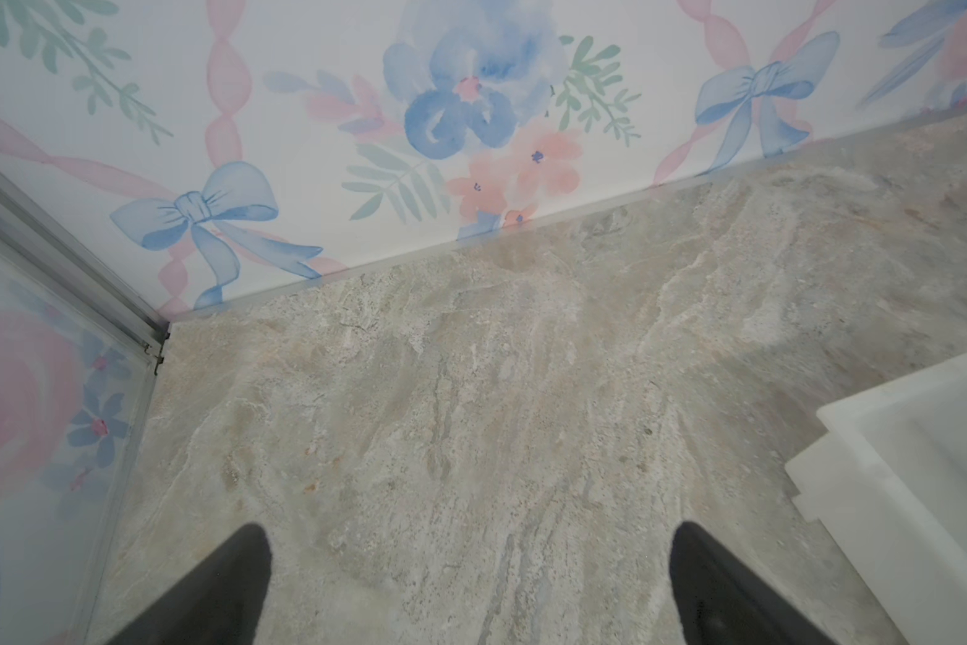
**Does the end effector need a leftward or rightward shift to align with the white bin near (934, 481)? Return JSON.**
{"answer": "right"}

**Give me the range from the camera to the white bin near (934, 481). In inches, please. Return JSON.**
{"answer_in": 10.0}

